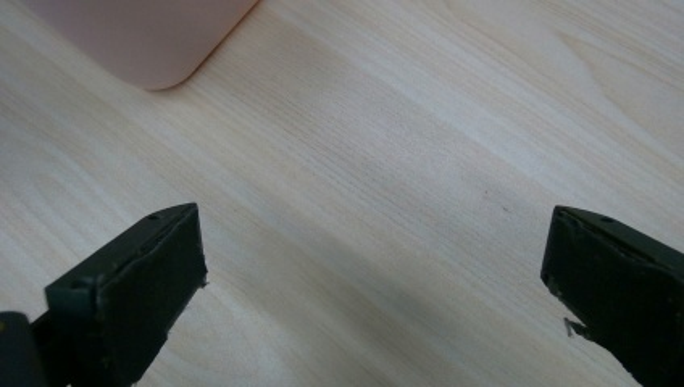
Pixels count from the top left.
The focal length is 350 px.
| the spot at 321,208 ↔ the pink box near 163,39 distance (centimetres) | 10 |
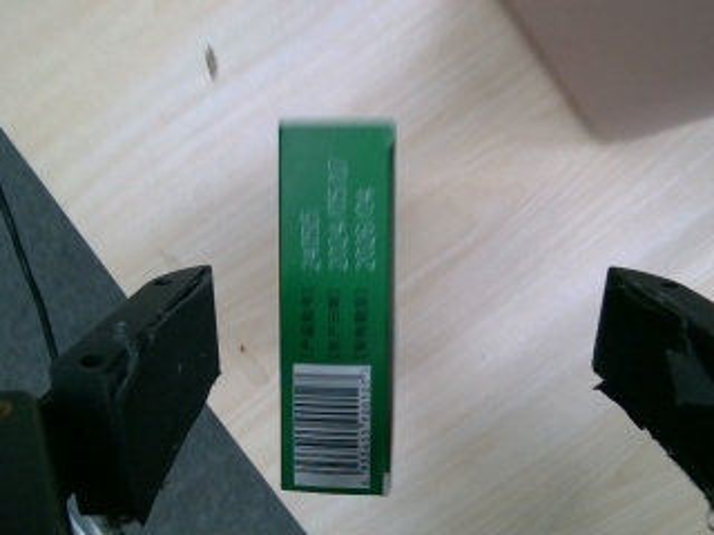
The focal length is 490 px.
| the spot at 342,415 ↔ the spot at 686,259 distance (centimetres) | 23 |
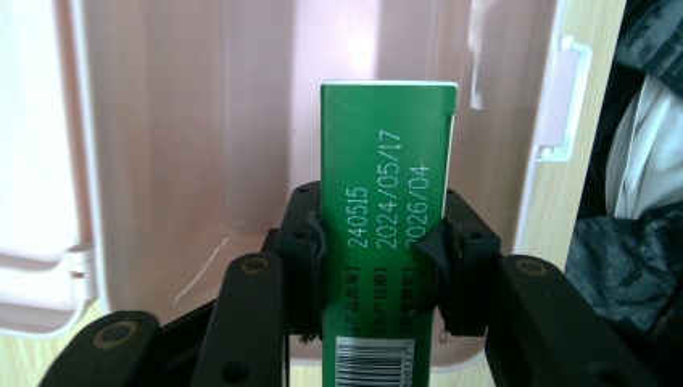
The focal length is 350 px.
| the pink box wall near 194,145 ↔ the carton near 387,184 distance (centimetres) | 17 |
